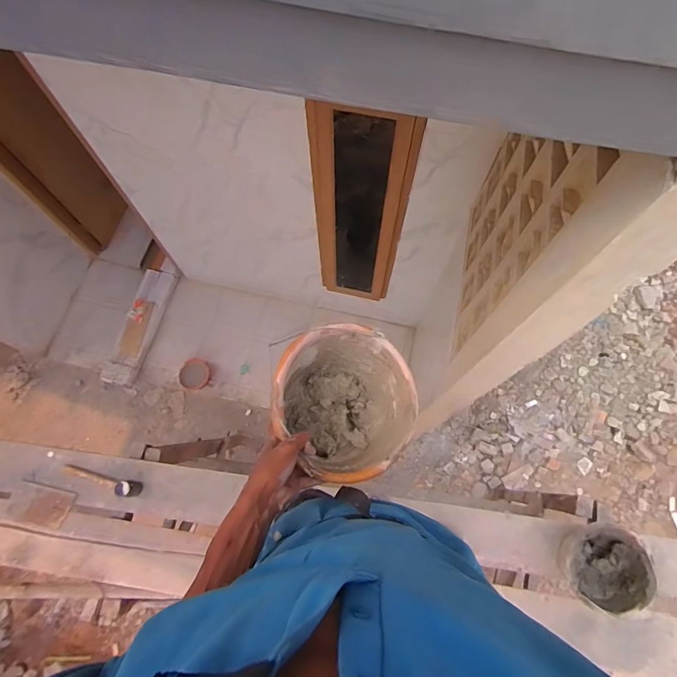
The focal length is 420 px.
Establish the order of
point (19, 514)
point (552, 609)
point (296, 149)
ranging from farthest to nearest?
1. point (296, 149)
2. point (19, 514)
3. point (552, 609)

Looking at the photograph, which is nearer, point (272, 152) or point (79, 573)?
point (79, 573)

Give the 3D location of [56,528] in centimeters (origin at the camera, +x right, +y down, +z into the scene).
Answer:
(-103.6, 69.8, 153.7)

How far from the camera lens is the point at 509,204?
140.8cm

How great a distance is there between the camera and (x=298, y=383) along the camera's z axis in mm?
802

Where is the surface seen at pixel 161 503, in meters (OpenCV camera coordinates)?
(-0.650, 0.609, 1.538)

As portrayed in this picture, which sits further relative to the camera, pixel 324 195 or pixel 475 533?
pixel 324 195

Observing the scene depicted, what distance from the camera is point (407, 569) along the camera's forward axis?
31.5 cm

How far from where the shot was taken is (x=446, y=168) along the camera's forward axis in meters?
1.86

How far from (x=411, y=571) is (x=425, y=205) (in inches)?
81.36

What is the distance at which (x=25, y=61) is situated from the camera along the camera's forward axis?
192.5 cm

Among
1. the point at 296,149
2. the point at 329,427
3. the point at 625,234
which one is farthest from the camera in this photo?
the point at 296,149

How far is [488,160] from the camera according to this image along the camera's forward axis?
1751 millimetres

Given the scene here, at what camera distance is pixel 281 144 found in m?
2.19

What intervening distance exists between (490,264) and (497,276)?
125 millimetres

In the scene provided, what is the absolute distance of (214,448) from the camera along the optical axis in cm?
267.6

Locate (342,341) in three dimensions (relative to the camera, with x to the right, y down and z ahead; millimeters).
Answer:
(7, 5, 722)

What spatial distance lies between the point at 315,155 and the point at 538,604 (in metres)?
2.02

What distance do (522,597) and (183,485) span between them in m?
1.25

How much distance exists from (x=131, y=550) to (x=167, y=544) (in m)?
0.12

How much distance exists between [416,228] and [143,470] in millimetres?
1806

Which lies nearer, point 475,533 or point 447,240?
point 475,533

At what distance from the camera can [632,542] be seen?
1.27 m
